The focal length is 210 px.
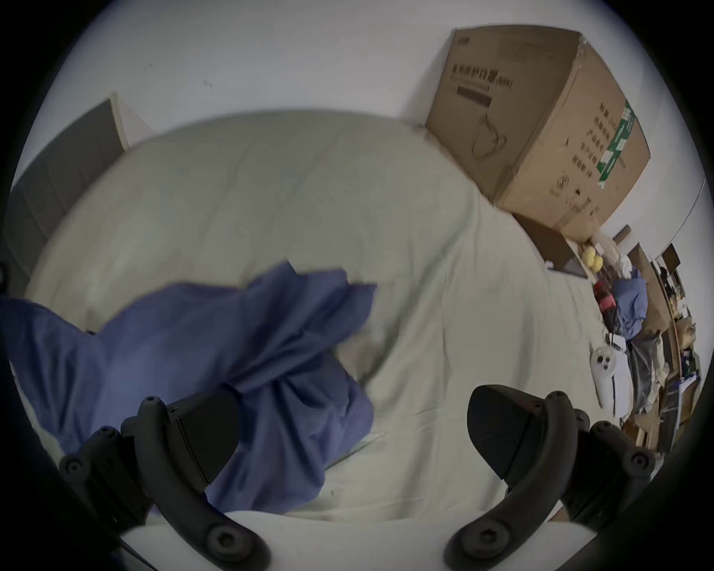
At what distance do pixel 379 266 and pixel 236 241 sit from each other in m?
0.151

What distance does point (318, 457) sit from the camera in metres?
0.107

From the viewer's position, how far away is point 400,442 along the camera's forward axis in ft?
0.434

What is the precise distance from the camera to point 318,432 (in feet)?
0.380

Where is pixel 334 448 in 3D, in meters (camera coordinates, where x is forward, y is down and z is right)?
(0.116, 0.110, -0.015)

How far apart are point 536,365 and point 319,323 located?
262 mm

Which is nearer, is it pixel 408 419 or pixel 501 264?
pixel 408 419

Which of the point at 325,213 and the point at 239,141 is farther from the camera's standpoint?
the point at 239,141

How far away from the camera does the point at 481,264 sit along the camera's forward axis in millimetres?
249

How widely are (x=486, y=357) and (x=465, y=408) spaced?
0.191ft

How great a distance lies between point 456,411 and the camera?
151 mm

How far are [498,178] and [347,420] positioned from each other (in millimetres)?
511

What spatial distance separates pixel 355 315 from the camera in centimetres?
17.4

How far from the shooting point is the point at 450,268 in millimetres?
231

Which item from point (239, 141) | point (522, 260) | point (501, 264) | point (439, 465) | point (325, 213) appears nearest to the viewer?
point (439, 465)

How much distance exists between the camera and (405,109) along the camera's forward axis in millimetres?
655

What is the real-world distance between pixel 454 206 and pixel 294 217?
9.91 inches

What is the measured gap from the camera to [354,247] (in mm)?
218

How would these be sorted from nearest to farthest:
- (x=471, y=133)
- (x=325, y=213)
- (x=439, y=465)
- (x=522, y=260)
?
(x=439, y=465) → (x=325, y=213) → (x=522, y=260) → (x=471, y=133)

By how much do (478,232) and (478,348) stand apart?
189 mm

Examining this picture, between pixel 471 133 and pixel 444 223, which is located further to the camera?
pixel 471 133

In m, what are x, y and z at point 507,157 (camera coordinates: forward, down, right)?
(0.319, -0.275, 0.321)

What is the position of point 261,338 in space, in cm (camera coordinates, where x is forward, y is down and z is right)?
(15.1, 4.1, -7.5)
